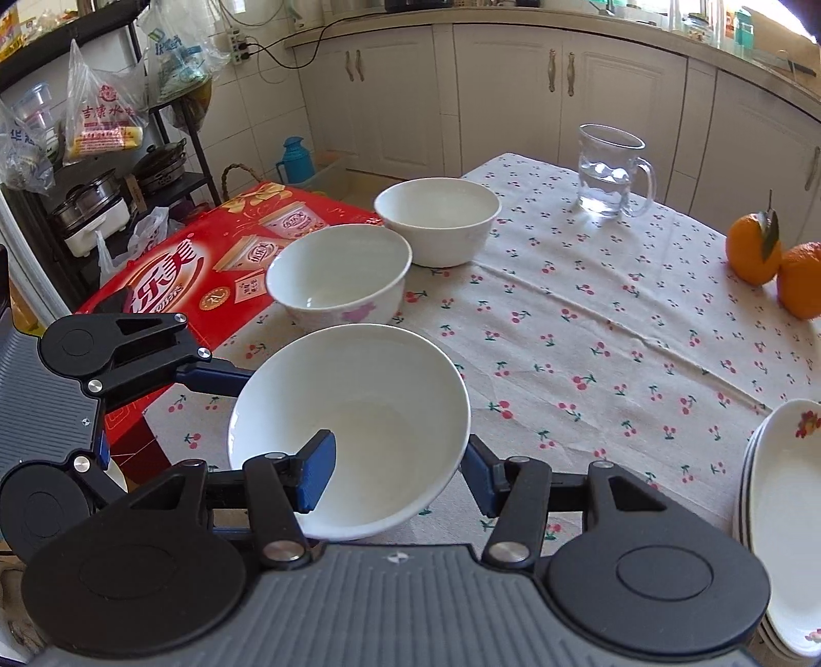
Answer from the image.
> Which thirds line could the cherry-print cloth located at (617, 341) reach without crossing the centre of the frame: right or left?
right
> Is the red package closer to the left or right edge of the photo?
left
